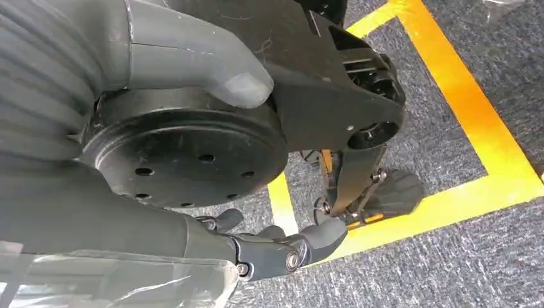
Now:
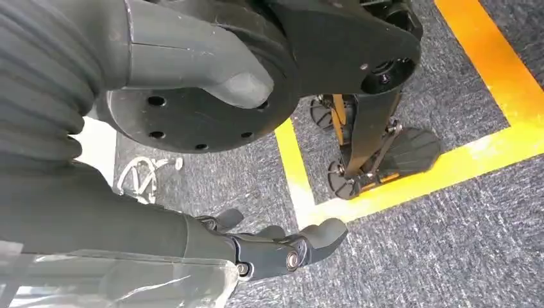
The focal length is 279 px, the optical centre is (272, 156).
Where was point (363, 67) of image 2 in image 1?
[349, 128]
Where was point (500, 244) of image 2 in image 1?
[480, 293]
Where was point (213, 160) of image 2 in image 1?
hidden
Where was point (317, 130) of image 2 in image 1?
[304, 165]
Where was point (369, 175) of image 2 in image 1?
[354, 215]
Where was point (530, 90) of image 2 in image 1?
[506, 142]
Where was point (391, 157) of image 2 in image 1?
[376, 198]
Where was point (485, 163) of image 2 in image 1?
[466, 209]
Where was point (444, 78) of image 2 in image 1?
[427, 124]
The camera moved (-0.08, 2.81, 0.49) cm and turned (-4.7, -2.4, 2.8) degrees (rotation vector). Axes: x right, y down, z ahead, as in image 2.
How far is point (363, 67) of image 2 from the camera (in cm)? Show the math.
Same point in image 1: (349, 128)
Lens distortion: small
Corrected for the turn = (349, 128) rotated by (4.7, 2.4, -2.8) degrees = (361, 100)
Shift in y = 100 − 67 = 33 px
Pixels from centre = 100 − 156 = -56 px
Depth = (focal length × move down − pixels from centre × move ahead) ÷ shift = (279 × 2.81 − (-56) × 0.49) ÷ 33 = (783.99 − (-27.44)) ÷ 33 = 811.43 ÷ 33 = 24.6 cm
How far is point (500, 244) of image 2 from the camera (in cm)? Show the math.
Same point in image 1: (480, 293)
Lens distortion: small
Corrected for the turn = (480, 293) rotated by (4.7, 2.4, -2.8) degrees = (497, 259)
Shift in y = 259 − 244 = 15 px
Pixels from centre = 259 − 156 = 103 px
Depth = (focal length × move down − pixels from centre × move ahead) ÷ shift = (279 × 2.81 − 103 × 0.49) ÷ 15 = (783.99 − 50.47) ÷ 15 = 733.52 ÷ 15 = 48.9 cm
